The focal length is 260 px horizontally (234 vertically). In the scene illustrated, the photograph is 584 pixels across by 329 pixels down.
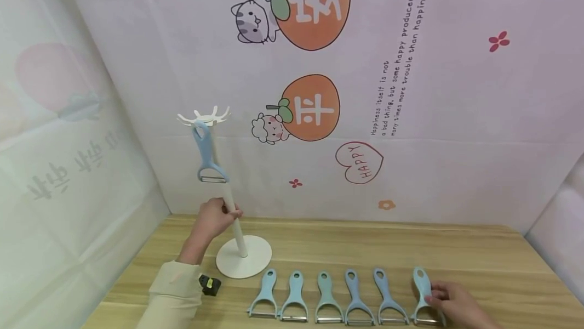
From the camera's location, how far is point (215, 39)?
48.3 centimetres

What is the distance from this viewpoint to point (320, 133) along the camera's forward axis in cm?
58.9

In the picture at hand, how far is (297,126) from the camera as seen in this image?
580 mm

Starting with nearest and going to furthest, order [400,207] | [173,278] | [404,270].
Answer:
[173,278]
[404,270]
[400,207]

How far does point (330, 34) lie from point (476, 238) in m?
0.670

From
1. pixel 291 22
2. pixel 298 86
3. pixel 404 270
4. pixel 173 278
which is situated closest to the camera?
pixel 173 278

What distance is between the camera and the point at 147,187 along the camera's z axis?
27.82 inches

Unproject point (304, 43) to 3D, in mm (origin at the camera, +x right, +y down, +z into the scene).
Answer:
(23, -239, 473)

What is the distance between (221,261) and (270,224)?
0.175m

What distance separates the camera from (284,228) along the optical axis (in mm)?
739

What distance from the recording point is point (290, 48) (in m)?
0.479

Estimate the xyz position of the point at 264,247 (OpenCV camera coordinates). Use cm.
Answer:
(-7.2, 24.1, 67.5)

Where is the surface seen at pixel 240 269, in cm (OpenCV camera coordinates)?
(-12.4, 28.3, 62.0)

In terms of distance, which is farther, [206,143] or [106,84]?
[106,84]

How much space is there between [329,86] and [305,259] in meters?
0.447

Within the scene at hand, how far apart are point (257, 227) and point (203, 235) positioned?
1.019 ft

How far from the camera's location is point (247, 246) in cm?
68.7

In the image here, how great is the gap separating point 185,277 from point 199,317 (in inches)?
7.57

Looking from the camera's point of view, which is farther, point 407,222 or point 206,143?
point 407,222

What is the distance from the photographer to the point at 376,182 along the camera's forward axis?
663mm

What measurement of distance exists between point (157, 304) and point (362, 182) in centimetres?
50.4

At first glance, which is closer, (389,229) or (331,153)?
(331,153)

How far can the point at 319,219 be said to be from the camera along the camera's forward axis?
768 mm
